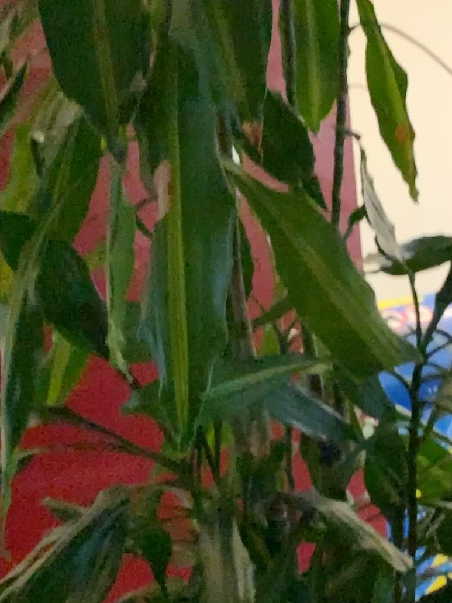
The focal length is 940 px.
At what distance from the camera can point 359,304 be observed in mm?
677

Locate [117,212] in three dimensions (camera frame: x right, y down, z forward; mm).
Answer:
(-87, -72, 775)

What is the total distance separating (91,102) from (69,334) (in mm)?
513

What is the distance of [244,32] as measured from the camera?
0.55m

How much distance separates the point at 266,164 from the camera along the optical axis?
0.81 m

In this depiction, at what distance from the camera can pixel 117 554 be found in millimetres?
801

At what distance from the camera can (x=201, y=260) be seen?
50 cm

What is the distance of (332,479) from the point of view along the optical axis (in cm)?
106

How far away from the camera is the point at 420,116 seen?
3821 mm

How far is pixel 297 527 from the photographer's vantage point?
0.94 metres

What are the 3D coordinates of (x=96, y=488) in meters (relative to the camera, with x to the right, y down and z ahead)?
(-0.18, 0.25, 1.29)

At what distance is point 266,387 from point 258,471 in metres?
0.10

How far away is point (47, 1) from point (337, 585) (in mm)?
646

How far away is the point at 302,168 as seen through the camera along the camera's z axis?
823mm

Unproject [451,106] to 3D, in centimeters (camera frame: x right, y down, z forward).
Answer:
(92, -80, 380)
